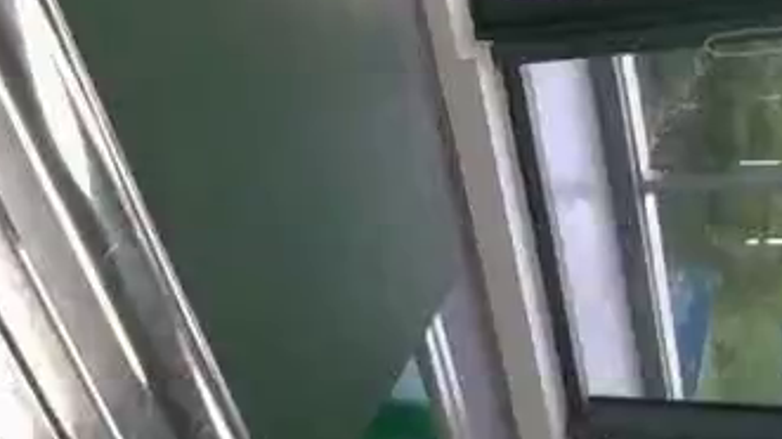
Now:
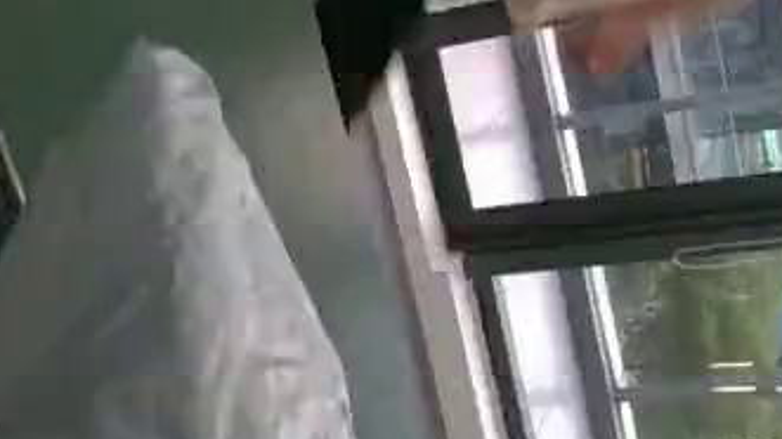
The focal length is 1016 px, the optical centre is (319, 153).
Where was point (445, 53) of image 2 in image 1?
out of view
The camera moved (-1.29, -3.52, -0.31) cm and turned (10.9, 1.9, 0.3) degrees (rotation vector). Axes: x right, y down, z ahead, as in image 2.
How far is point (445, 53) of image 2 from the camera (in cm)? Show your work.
In image 1: out of view, so can't triangulate
Estimated depth ~ 261.9 cm
